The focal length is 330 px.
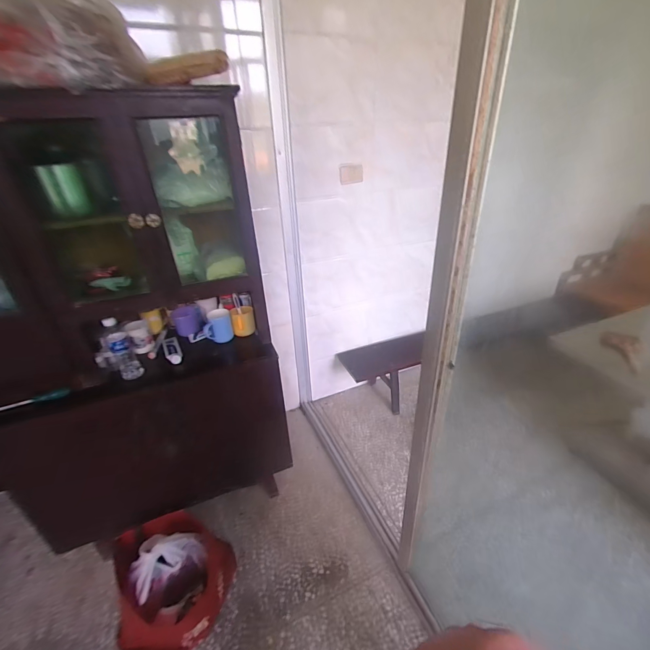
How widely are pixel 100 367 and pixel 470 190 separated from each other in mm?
1188

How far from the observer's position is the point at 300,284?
1.779m

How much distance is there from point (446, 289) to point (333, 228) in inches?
46.25

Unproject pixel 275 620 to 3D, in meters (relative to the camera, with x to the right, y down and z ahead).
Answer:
(-0.169, 1.002, 1.122)

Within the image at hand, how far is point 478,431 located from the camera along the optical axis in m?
1.817

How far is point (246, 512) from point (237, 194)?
4.251 ft

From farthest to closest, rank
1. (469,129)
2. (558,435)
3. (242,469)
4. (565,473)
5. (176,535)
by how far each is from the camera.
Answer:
1. (558,435)
2. (565,473)
3. (242,469)
4. (176,535)
5. (469,129)

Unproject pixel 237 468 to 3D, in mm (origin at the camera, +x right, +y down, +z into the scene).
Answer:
(-379, 620, 1432)

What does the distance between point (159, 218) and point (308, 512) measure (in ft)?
4.331

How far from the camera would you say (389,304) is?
6.610 ft

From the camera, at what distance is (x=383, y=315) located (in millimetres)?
2035

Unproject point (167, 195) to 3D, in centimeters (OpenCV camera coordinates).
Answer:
(-51.3, -42.2, 107.9)

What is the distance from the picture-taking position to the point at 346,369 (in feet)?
6.829

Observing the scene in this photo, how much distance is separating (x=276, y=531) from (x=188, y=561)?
408 millimetres

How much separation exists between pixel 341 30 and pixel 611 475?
236.3cm

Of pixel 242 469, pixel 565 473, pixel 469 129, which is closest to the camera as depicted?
pixel 469 129

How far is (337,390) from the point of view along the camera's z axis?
216.0cm

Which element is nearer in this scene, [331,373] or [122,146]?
[122,146]

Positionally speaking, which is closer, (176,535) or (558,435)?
(176,535)

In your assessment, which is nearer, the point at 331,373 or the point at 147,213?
the point at 147,213

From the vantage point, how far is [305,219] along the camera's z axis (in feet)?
5.392

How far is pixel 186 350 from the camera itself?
1.161 m

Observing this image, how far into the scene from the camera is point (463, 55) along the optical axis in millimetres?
509
